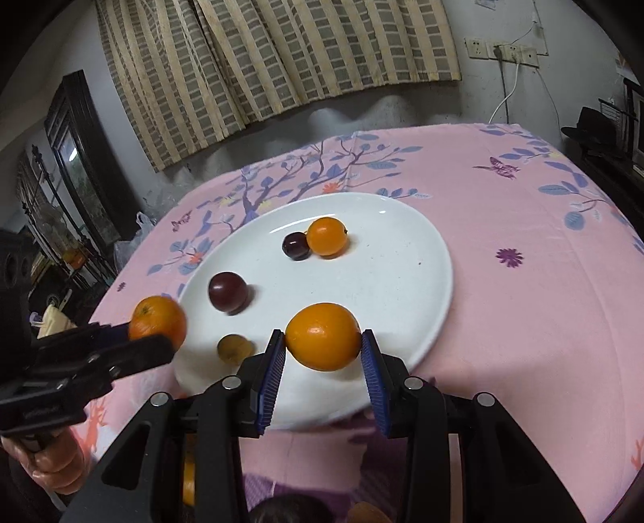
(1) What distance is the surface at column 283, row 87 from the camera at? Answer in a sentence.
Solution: I'd estimate 66.2 centimetres.
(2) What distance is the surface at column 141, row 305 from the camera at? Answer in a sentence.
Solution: I'd estimate 11.9 centimetres.
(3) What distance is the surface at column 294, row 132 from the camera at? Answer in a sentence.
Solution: I'd estimate 89.0 centimetres.
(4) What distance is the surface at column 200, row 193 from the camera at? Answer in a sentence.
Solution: I'd estimate 56.5 centimetres.
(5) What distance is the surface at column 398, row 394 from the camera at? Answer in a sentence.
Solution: I'd estimate 7.6 centimetres.
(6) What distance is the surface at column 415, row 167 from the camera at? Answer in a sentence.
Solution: I'd estimate 33.5 centimetres.
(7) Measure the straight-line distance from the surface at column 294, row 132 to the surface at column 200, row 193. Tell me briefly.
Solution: Best guess: 53.1 centimetres.
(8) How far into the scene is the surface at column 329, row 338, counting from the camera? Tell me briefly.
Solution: Close to 10.9 centimetres.
